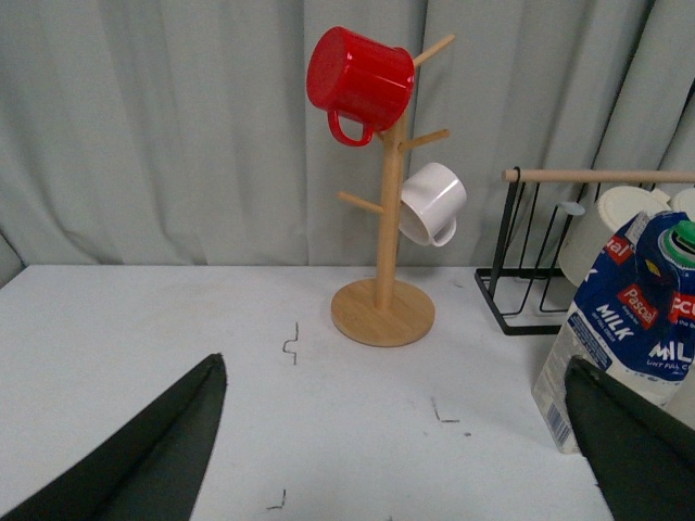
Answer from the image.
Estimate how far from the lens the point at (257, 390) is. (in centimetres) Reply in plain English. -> From the lens, the point at (257, 390) is about 42.9 centimetres away.
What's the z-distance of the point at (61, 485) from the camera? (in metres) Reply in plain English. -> The range from the camera to the point at (61, 485) is 0.062 metres.
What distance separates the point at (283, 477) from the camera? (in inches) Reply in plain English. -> The estimated depth of the point at (283, 477) from the camera is 13.8 inches.
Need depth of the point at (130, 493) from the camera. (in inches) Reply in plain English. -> The camera sees the point at (130, 493) at a depth of 2.5 inches.
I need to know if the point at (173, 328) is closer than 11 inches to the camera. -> no
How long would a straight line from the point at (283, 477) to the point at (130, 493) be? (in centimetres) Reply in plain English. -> Straight-line distance, the point at (283, 477) to the point at (130, 493): 31.7 centimetres.
